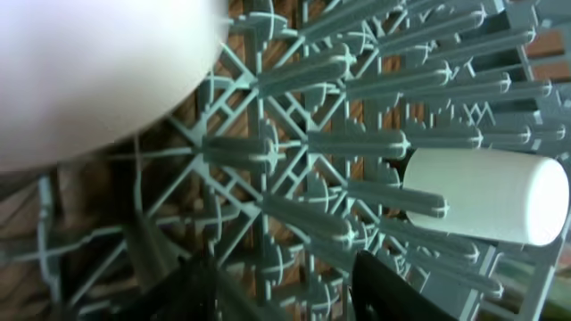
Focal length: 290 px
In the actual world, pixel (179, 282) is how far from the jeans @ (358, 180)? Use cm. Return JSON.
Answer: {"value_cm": null}
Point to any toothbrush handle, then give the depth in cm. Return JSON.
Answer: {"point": null, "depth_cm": null}
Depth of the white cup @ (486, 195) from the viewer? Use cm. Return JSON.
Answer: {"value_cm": 18.8}
